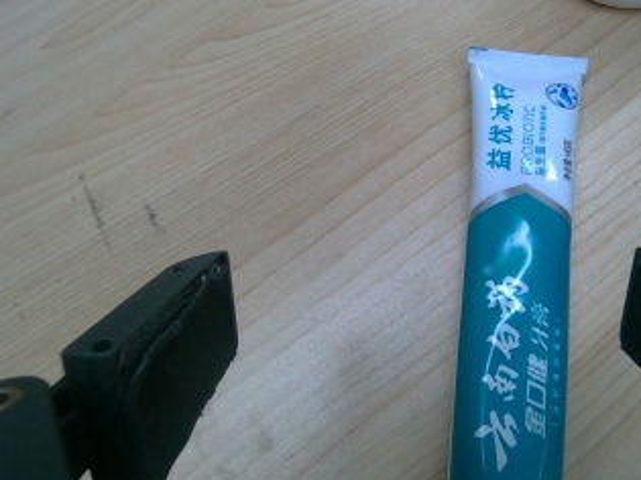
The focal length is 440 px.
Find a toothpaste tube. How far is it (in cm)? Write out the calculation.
Pixel: (513, 350)
Edges: (466, 268), (567, 273)
Size in the image = √((567 − 466)² + (273 − 268)²) = 101 px
Physical size ≈ 3.2 cm
Depth = focal length × physical size ÷ size in the image = 440 × 3.2 ÷ 101 = 13.9 cm
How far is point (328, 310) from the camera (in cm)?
16.1
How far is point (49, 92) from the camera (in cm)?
20.9
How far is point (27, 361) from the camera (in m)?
0.169
